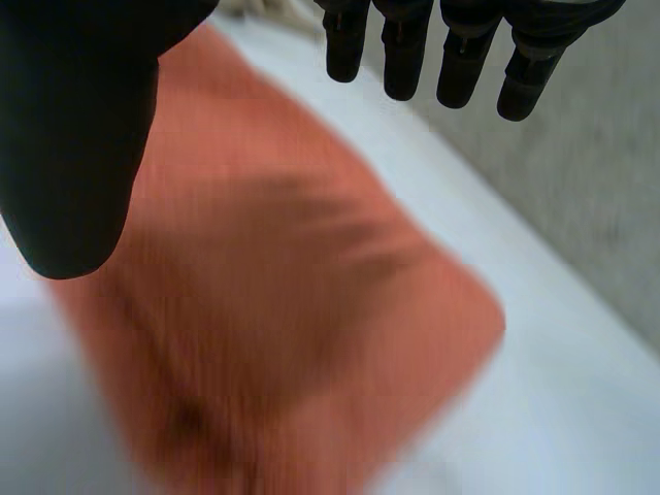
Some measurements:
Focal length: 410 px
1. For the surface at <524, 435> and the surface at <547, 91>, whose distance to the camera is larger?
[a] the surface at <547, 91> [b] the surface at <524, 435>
[a] the surface at <547, 91>
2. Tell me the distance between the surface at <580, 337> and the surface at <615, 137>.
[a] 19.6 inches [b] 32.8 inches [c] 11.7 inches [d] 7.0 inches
[c] 11.7 inches
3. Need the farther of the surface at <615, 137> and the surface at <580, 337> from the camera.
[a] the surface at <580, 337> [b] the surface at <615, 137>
[b] the surface at <615, 137>
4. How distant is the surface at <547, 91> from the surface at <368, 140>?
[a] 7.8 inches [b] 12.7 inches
[b] 12.7 inches
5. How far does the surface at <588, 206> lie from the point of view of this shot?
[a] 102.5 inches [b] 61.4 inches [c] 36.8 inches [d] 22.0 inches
[d] 22.0 inches
